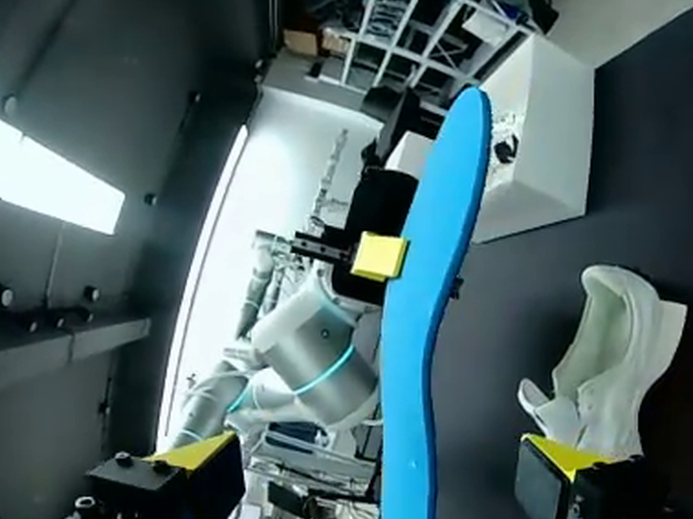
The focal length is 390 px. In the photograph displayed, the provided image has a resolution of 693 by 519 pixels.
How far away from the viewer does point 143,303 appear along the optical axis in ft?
14.567

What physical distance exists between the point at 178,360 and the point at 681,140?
495.4 cm

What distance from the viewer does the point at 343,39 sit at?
413.6cm

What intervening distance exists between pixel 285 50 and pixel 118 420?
555.7 centimetres

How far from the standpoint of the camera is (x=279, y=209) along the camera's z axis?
4.630 m

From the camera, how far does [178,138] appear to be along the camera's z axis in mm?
4586

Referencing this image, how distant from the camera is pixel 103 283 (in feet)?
12.251

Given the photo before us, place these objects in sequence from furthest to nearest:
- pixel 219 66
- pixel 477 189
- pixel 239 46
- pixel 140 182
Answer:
1. pixel 219 66
2. pixel 239 46
3. pixel 140 182
4. pixel 477 189

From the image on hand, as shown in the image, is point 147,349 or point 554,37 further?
point 147,349

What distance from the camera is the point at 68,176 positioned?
5.256 ft

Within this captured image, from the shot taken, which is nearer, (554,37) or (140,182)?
(554,37)

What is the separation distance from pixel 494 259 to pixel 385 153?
3.367 metres

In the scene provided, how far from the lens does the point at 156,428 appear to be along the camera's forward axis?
430.3 cm

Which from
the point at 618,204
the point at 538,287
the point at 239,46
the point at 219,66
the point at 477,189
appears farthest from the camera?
the point at 219,66

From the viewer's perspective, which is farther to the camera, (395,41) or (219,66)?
(219,66)

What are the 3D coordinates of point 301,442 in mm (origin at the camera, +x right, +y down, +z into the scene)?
(-283, 1072, 2085)

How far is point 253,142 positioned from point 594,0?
161.04 inches

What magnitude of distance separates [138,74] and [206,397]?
3.717 m

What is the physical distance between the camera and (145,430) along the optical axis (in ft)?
14.056

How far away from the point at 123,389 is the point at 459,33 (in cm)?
590.7

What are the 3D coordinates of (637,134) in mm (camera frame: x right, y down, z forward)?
(404, -193, 414)

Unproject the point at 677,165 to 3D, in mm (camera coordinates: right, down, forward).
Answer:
(393, -129, 329)

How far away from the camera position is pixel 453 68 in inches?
150.73
